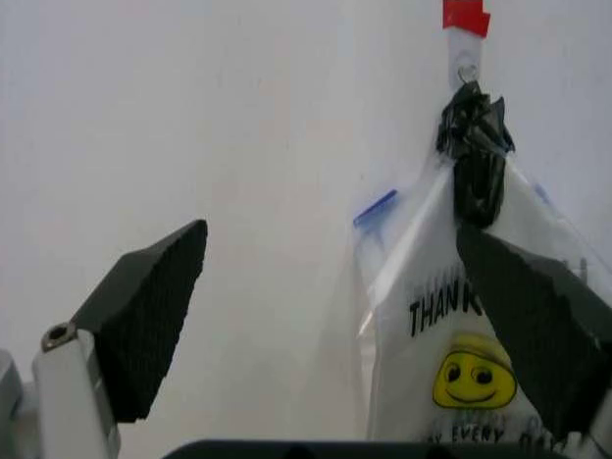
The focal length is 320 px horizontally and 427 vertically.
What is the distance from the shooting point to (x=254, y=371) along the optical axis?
1.250 ft

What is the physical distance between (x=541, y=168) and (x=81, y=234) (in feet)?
1.796

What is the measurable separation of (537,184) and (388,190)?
0.202m

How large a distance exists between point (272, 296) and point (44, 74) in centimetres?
28.5

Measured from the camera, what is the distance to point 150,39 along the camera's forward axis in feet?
1.053

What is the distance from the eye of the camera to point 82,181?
0.328 meters

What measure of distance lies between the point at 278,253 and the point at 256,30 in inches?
7.16

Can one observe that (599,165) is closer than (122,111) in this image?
No

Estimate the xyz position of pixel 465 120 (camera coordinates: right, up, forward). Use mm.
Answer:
(179, 92, 357)

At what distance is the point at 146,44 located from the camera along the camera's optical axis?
321mm

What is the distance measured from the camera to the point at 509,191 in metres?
0.369

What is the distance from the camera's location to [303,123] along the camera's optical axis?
355mm

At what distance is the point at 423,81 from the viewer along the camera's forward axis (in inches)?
14.56

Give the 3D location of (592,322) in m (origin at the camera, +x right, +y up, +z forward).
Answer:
(0.065, -0.016, 0.072)

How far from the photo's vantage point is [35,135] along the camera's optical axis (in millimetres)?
316

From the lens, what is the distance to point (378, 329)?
11.94 inches

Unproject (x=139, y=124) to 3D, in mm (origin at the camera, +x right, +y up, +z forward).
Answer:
(-172, 82, 329)

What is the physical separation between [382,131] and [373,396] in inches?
8.54

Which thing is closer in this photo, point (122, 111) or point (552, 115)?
point (122, 111)

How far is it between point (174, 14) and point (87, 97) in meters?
0.108
